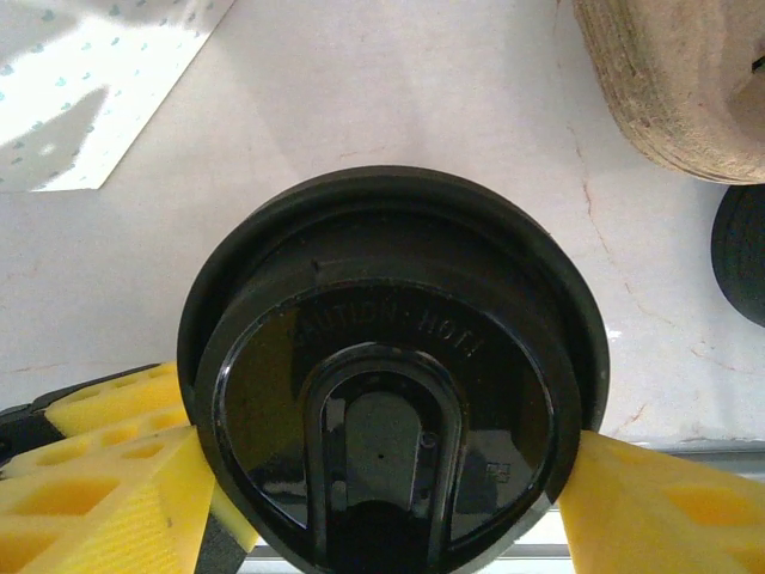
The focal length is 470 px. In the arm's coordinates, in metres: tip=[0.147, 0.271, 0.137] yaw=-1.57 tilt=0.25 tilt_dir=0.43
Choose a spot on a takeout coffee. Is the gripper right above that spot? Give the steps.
Takeout coffee: at (383, 359)
Going straight down, the gripper lands at: (386, 455)
Error right in the picture ≈ 0.000 m
Error up in the picture ≈ 0.025 m
Picture right, in the arm's axes = (cos(yaw), sin(yaw)) = (cos(-1.57), sin(-1.57)) = (0.001, -1.000)
Picture up, in the arm's axes = (-sin(yaw), cos(yaw)) = (1.000, 0.001)
Move = error right * picture right + error up * picture up = 0.000 * (0.001, -1.000) + 0.025 * (1.000, 0.001) = (0.025, 0.000) m
Goal = tip + move = (0.147, 0.271) + (0.025, 0.000) = (0.172, 0.271) m
Length of the move = sqrt(0.025^2 + 0.000^2) = 0.025 m
Lined up (within 0.02 m)? 0.025 >= 0.02, so no
